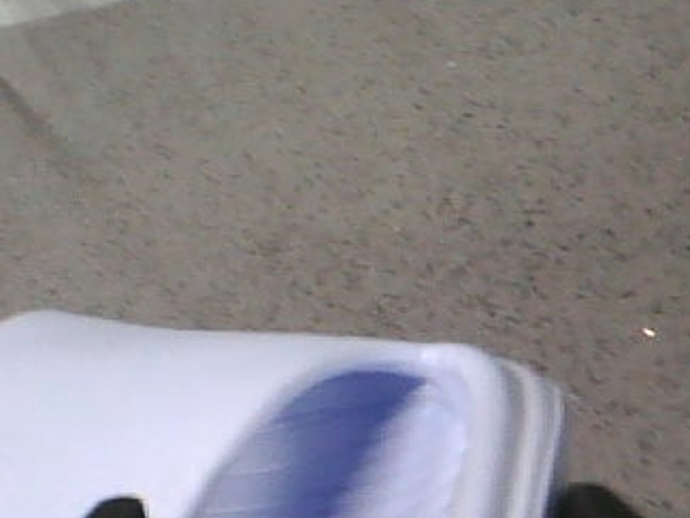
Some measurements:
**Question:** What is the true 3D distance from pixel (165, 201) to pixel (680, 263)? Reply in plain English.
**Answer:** Straight line: 27.1 centimeters.

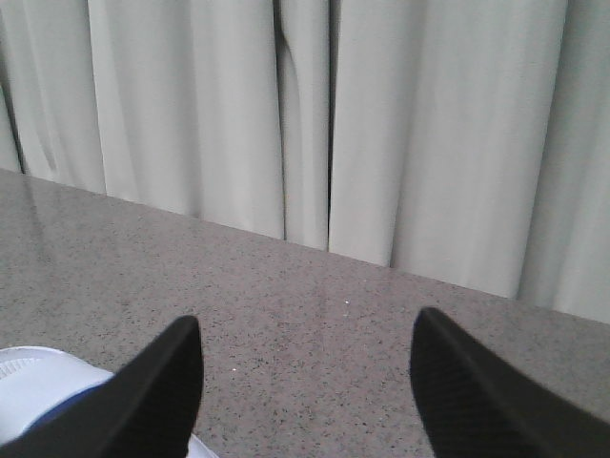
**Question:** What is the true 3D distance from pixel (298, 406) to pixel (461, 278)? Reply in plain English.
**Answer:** Straight line: 30.9 centimeters.

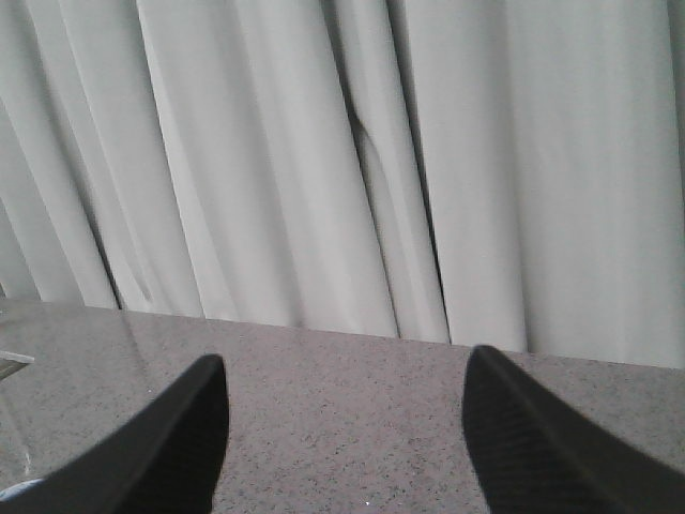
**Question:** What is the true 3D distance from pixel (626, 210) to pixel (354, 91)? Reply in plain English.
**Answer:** Straight line: 33.8 centimeters.

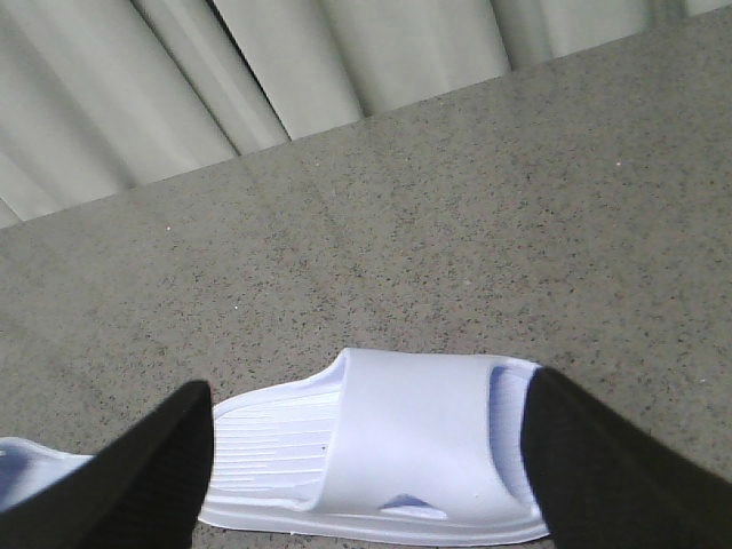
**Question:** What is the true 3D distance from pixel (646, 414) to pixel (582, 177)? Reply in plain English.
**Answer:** Straight line: 20.7 centimeters.

